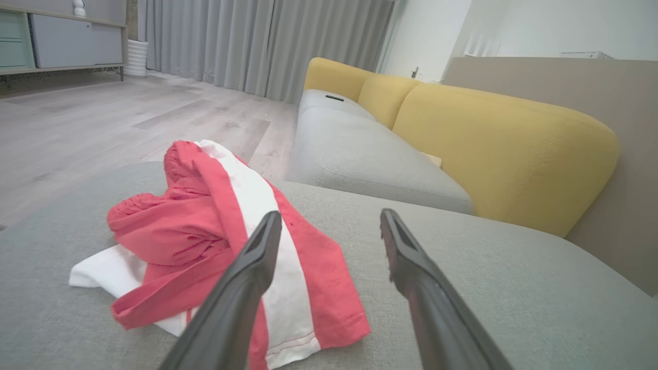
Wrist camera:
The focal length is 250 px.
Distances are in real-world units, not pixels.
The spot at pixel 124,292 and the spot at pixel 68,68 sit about 2522mm from each other.
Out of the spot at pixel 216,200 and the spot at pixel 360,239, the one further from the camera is the spot at pixel 360,239.
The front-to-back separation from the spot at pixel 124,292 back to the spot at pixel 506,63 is 1070mm.
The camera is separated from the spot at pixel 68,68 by 1711mm.
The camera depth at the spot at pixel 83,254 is 235mm.
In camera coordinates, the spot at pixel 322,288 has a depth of 213mm.
